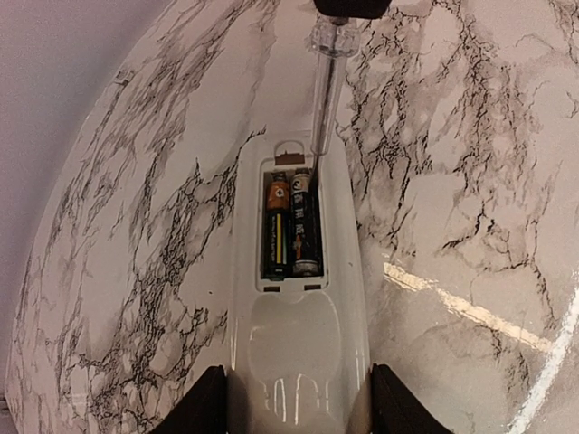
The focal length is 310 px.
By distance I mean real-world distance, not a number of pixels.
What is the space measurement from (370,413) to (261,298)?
5.2 cm

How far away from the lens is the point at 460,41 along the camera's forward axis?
0.511 feet

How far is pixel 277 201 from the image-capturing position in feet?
0.386

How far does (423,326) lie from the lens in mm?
127

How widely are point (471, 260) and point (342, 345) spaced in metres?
0.080

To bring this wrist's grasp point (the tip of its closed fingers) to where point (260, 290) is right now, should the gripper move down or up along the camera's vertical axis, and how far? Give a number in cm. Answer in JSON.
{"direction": "up", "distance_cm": 3.1}

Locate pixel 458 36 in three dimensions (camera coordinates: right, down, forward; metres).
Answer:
(0.109, -0.124, 0.157)

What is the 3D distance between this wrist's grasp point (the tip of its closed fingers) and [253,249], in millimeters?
49

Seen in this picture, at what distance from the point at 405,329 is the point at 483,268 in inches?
1.83

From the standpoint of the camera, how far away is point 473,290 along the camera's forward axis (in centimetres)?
12.2

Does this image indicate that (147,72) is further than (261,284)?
Yes

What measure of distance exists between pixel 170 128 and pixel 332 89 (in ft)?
0.655

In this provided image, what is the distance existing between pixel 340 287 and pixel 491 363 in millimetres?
86

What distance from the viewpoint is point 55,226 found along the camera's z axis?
30.4 centimetres

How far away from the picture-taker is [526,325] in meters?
0.107

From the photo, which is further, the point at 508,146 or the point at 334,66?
the point at 508,146

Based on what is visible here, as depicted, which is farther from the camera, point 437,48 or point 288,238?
point 437,48

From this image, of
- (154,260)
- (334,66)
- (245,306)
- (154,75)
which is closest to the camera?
(334,66)

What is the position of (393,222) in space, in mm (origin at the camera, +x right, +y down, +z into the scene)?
(49, 0, 147)

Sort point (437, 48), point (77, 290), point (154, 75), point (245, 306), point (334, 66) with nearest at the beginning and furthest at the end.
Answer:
point (334, 66)
point (245, 306)
point (437, 48)
point (77, 290)
point (154, 75)

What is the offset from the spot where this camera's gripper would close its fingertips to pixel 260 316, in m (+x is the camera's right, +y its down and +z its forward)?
(-0.012, -0.023, 0.003)

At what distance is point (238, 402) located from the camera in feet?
0.275

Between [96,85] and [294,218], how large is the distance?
1.444 feet

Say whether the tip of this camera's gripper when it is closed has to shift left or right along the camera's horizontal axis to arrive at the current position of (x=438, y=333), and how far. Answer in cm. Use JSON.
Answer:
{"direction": "right", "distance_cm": 6.5}

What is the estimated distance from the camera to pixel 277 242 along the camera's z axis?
0.110 m

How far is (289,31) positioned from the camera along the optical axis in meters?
0.220

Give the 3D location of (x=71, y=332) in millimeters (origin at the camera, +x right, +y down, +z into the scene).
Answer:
(-226, 110, 238)
